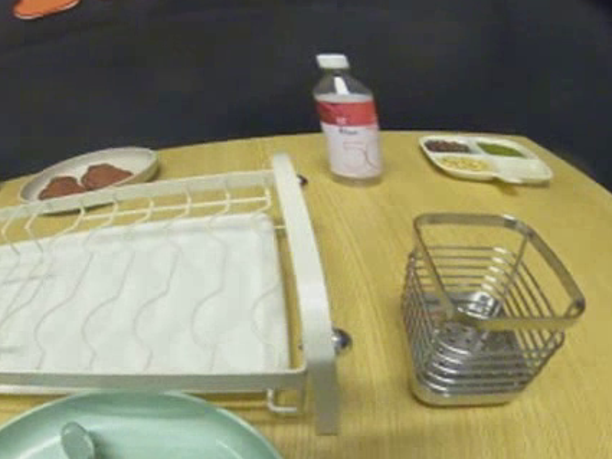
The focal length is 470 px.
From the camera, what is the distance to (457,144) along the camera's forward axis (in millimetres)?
610

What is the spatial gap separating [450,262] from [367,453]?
0.712ft

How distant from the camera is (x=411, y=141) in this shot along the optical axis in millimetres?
641

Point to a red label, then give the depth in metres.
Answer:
(347, 120), 0.474 metres

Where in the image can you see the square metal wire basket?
[486, 311]

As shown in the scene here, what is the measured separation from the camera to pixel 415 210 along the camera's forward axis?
488 mm

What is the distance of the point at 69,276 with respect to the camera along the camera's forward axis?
1.311 feet

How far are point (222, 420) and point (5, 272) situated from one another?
1.090 ft

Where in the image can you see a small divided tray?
(486, 157)

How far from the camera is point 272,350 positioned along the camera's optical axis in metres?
0.313

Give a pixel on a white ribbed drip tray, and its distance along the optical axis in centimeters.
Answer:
(90,297), 37.2 centimeters

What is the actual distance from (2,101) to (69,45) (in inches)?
6.87

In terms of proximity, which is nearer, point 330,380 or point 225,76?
point 330,380

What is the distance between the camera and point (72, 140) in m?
0.726

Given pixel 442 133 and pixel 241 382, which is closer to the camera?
pixel 241 382

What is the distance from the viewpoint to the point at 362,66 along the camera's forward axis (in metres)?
0.686

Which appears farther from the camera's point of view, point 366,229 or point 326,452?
point 366,229

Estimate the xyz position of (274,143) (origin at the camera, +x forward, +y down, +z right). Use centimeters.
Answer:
(66.2, -13.9, -3.6)

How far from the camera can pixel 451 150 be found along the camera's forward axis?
59.3 cm

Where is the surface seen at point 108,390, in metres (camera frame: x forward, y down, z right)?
(0.235, 0.105, -0.110)

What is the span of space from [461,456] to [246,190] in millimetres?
391
